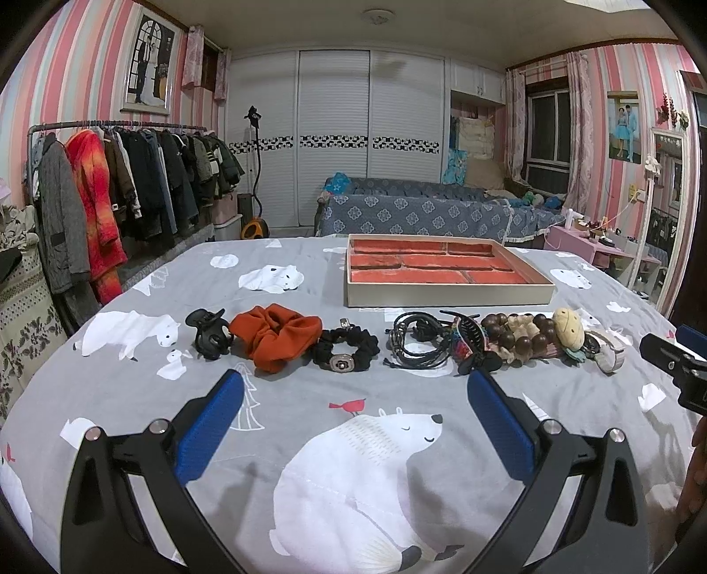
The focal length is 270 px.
In the comparison between the spot at (x=216, y=460) and the spot at (x=313, y=199), the closer to the camera is the spot at (x=216, y=460).
The spot at (x=531, y=296) lies at roughly thirty-five centimetres from the camera.
When the spot at (x=360, y=428) and the spot at (x=502, y=107) are compared by camera distance, the farther is the spot at (x=502, y=107).
From the viewpoint of this photo, the spot at (x=390, y=102) is two hundred eighty-nine centimetres away.
